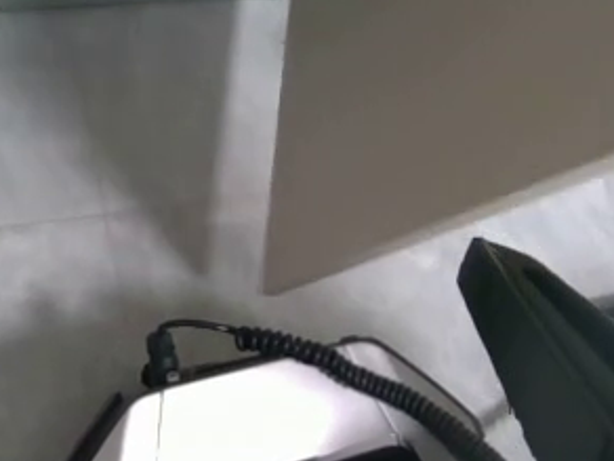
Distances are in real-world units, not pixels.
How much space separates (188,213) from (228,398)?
0.343m

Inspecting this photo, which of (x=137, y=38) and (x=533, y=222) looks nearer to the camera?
(x=137, y=38)

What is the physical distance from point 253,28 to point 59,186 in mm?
355

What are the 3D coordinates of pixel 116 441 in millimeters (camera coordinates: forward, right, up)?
(504, -149, -165)

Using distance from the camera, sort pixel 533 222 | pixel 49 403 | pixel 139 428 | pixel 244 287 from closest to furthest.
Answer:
pixel 139 428 → pixel 49 403 → pixel 244 287 → pixel 533 222

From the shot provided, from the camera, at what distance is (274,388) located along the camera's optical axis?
1.860 ft

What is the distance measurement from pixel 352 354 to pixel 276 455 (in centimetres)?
11.8

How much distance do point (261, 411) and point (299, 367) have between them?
0.166 ft

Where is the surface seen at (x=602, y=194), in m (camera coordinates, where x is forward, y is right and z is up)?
(1.153, 0.436, 0.049)

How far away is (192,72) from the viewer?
890 millimetres

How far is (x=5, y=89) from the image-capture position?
766 mm

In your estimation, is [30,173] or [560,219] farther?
[560,219]

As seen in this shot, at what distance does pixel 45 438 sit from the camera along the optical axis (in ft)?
2.277

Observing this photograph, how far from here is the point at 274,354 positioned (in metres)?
0.578

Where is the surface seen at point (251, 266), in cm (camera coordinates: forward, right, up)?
(85.7, -7.4, -4.6)

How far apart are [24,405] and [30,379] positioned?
0.029 metres

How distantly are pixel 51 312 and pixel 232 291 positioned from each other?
225mm

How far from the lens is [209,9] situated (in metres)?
0.929

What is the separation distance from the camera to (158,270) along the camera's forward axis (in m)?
0.801

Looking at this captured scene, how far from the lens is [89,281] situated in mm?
758

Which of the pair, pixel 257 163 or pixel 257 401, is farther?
pixel 257 163

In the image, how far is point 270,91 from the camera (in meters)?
0.934

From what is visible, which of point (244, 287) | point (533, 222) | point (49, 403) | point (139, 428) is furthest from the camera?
point (533, 222)
